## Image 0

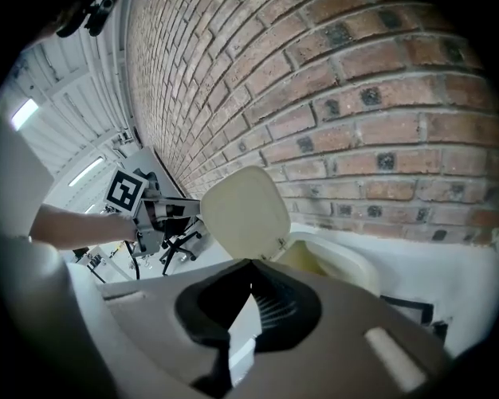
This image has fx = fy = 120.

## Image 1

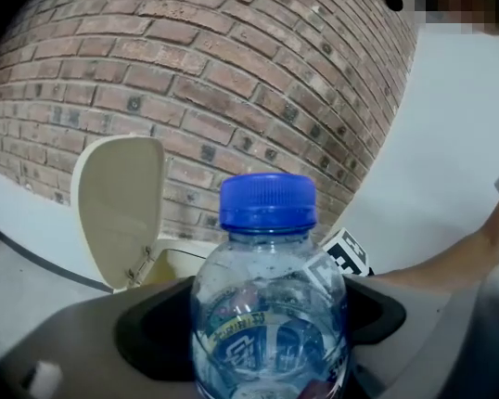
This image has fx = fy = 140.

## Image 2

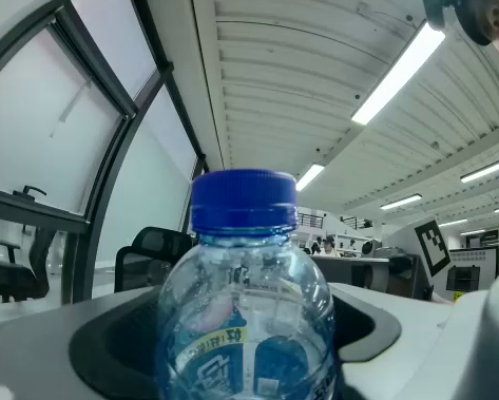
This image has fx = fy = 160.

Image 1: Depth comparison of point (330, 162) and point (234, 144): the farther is point (330, 162).
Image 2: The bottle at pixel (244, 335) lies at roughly 6.0 cm from the camera.
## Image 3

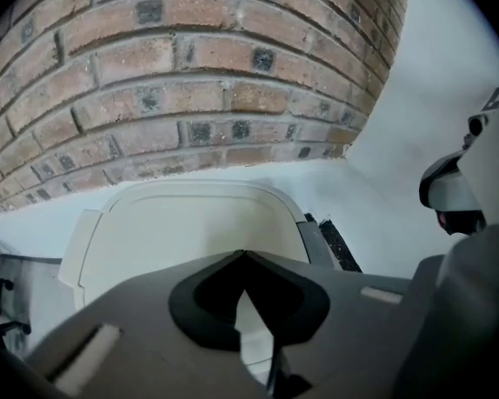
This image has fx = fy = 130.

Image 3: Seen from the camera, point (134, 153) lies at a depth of 17.4 cm.
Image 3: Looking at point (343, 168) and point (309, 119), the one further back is point (343, 168).
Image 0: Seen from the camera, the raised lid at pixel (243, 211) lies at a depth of 26.6 cm.
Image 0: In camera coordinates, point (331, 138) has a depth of 19.7 cm.
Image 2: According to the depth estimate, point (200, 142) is 243.3 cm from the camera.
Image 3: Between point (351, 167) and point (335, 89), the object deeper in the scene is point (351, 167).
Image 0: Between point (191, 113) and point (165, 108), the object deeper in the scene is point (165, 108).
